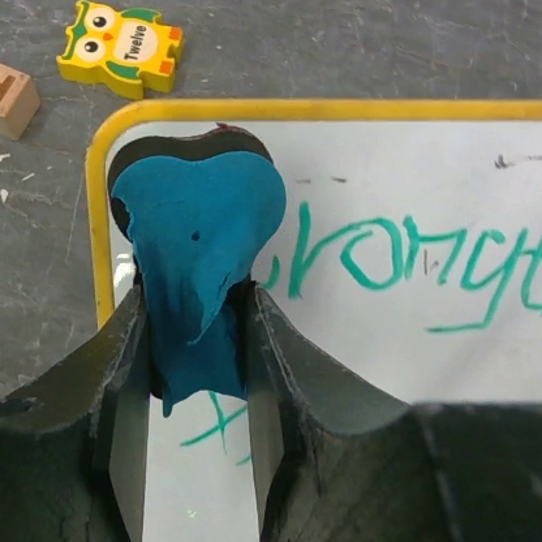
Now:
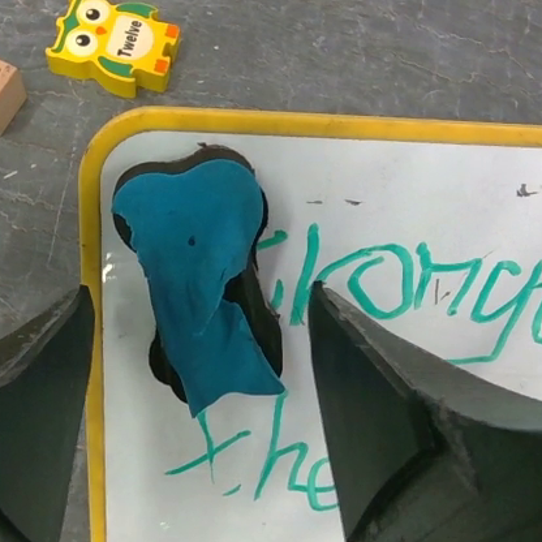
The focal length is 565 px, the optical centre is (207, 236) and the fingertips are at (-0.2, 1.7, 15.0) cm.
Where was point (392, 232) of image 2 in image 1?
[379, 207]
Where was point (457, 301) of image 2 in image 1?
[446, 270]
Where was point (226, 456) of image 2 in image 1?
[235, 427]
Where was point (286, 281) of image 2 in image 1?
[282, 257]
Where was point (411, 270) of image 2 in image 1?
[399, 242]
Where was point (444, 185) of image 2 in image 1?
[425, 160]
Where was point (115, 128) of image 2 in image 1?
[115, 122]
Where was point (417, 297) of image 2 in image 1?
[407, 268]
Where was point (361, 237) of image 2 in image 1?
[350, 213]
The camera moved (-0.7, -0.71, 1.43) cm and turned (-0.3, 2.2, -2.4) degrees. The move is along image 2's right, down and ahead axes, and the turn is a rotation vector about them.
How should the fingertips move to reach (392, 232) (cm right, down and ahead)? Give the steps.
Same point in image 1: (379, 207)
Lens distortion: small
Without the rotation = (379, 207) rotated by (0.3, -2.2, 2.4) degrees = (357, 211)
Disparity in x = 357 − 392 = -35 px
Pixels from centre = 357 − 207 = 150 px
Depth = (focal length × move right − pixels from centre × move ahead) / disparity = (565 × (-0.7) − 150 × 1.43) / (-35) = (-395.5 − 214.5) / (-35) = -610 / (-35) = 17.4 cm
Right of the camera = (x − centre x) × depth / focal length = (392 − 207) × 17.4 / 565 = 5.7 cm
Down from the camera = (y − centre y) × depth / focal length = (232 − 236) × 17.4 / 565 = -0.1 cm
From the fingertips = (right, down, depth) − fingertips = (5.7, -0.1, 17.4) − (-0.2, 1.7, 15.0) = (5.9, -1.8, 2.4) cm
Between the fingers? no
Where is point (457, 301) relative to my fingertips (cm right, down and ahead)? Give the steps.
Same point in image 1: (446, 270)
Lens distortion: small
Without the rotation = (446, 270) rotated by (0.3, -2.2, 2.4) degrees = (419, 276)
Disparity in x = 419 − 457 = -38 px
Pixels from centre = 419 − 207 = 212 px
Depth = (focal length × move right − pixels from centre × move ahead) / disparity = (565 × (-0.7) − 212 × 1.43) / (-38) = (-395.5 − 303.16) / (-38) = -698.66 / (-38) = 18.4 cm
Right of the camera = (x − centre x) × depth / focal length = (457 − 207) × 18.4 / 565 = 8.1 cm
Down from the camera = (y − centre y) × depth / focal length = (301 − 236) × 18.4 / 565 = 2.1 cm
From the fingertips = (right, down, depth) − fingertips = (8.1, 2.1, 18.4) − (-0.2, 1.7, 15.0) = (8.3, 0.4, 3.4) cm
Between the fingers? no
